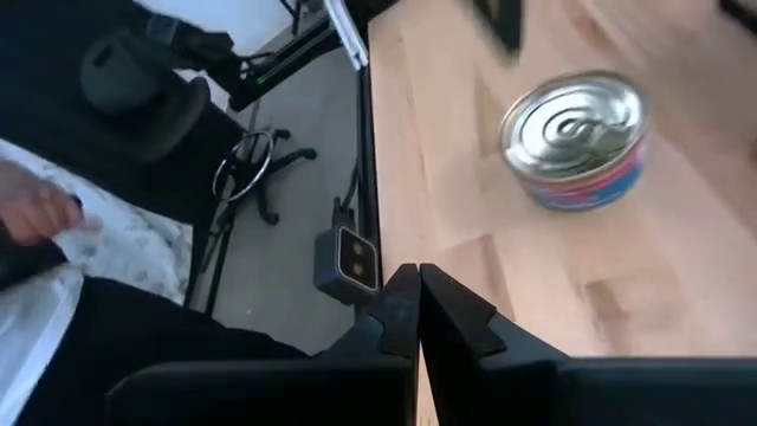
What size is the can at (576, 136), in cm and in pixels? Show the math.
Actual size ≈ 8.5 cm
Edges: (566, 76), (590, 208)
Size in pixels = √((590 − 566)² + (208 − 76)²) = 134 px
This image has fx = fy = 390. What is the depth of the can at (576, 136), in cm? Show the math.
Distance from the camera = focal length × actual size ÷ size in pixels = 390 × 8.5 ÷ 134 = 24.7 cm
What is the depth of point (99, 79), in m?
1.657
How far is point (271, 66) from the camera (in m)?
0.643
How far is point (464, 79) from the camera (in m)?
0.382
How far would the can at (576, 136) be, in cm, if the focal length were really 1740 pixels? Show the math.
Distance from the camera = focal length × actual size ÷ size in pixels = 1740 × 8.5 ÷ 134 = 110.4 cm
